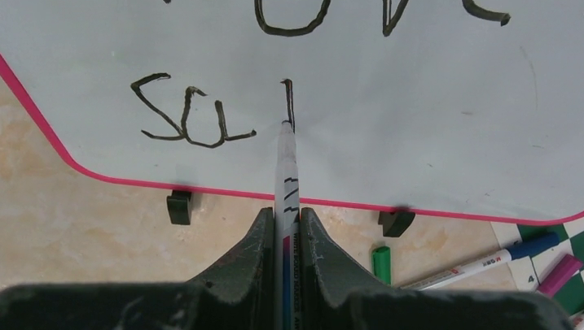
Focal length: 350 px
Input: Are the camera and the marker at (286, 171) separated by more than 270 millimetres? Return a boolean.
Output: false
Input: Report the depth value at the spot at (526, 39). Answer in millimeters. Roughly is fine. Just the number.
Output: 129
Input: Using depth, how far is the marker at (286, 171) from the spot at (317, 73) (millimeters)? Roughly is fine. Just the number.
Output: 44
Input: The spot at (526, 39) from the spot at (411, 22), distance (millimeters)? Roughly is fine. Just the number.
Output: 45
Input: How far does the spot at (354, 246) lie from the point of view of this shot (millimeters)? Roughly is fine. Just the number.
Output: 277
